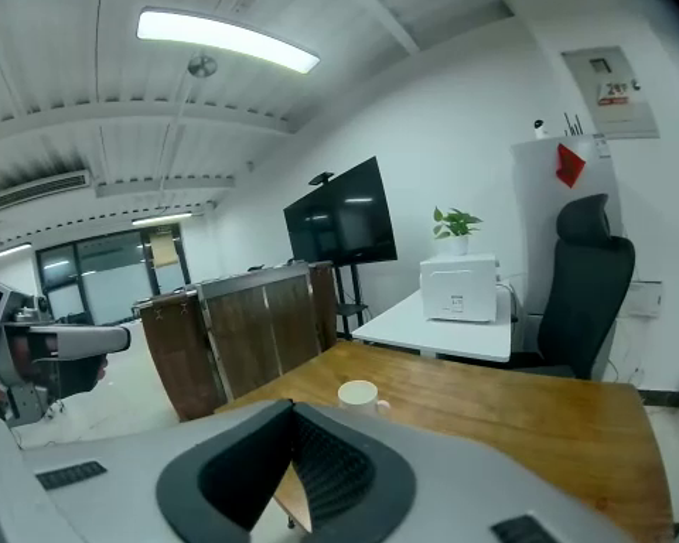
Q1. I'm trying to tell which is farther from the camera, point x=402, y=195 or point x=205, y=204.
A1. point x=205, y=204

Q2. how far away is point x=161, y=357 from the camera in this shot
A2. 75.8 cm

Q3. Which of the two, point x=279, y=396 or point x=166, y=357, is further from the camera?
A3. point x=166, y=357

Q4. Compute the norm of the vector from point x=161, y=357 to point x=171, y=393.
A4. 23.5 cm

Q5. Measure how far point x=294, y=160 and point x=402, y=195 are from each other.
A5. 152.4 cm

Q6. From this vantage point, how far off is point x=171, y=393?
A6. 78.9 cm

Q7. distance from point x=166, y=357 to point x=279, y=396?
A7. 70.2 cm

